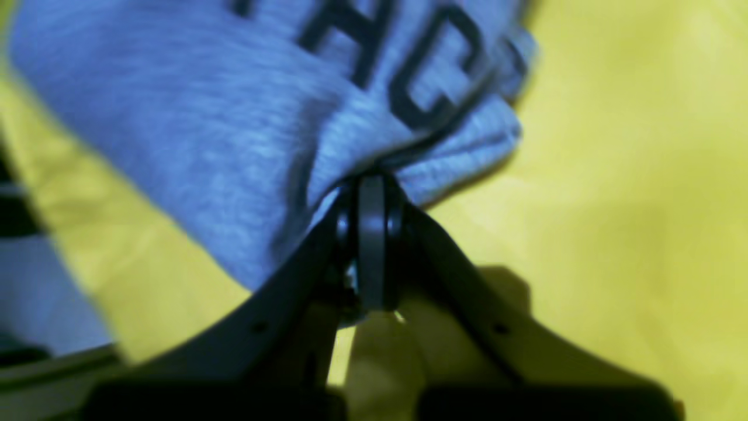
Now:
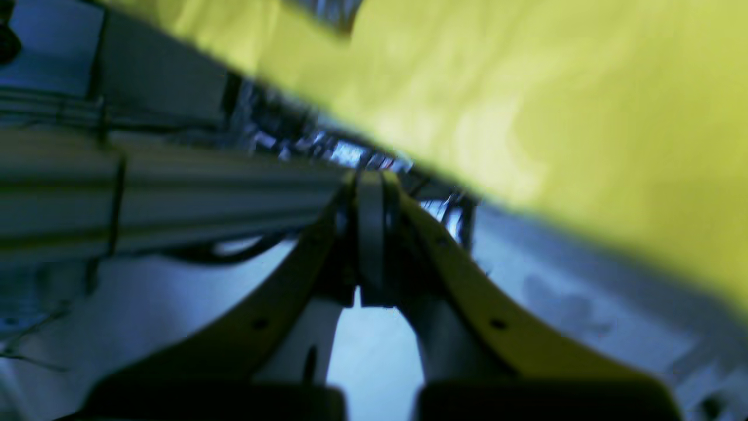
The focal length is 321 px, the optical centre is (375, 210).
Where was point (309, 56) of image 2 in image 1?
[145, 334]
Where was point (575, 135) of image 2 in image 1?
out of view
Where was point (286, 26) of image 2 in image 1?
[130, 269]
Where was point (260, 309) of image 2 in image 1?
on the gripper
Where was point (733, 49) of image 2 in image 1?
out of view
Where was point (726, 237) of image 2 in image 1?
out of view
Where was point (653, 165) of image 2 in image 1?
out of view
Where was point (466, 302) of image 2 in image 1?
on the gripper
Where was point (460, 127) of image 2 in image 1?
out of view
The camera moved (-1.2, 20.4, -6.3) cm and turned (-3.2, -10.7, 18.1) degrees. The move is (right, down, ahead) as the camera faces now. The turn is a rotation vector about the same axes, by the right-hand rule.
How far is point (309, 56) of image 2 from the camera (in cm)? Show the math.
In image 1: (145, 334)
Lens distortion: small
With the camera's turn undone = (145, 334) rotated by (3.2, 10.7, -18.1) degrees = (269, 352)
Disparity in y = 352 - 56 = 296 px
Pixels from centre = 352 - 210 = 142 px
Depth = (focal length * move down - pixels from centre * move ahead) / disparity = (321 * 20.4 - 142 * (-6.3)) / 296 = (6548.4 - (-894.6)) / 296 = 7443 / 296 = 25.1 cm
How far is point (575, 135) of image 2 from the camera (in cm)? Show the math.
In image 1: out of view, so can't triangulate
Depth by eye ~ 18.1 cm
